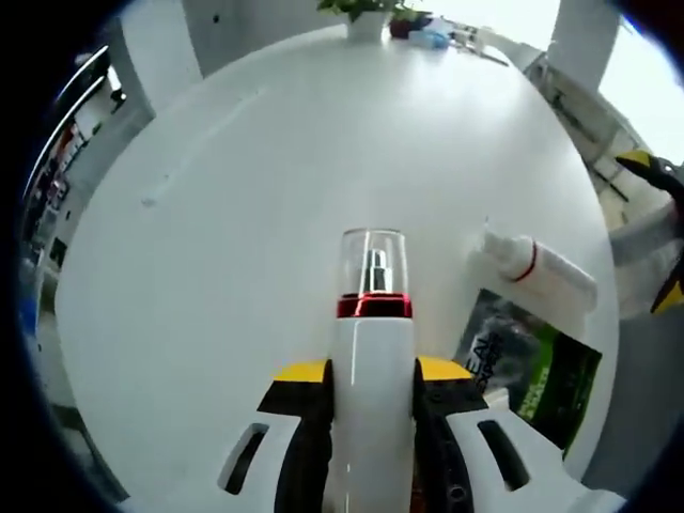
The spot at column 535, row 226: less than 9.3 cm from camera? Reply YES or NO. NO
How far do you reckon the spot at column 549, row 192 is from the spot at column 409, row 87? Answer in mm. roughly 261 mm
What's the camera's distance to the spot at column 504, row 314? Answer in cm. roughly 13 cm
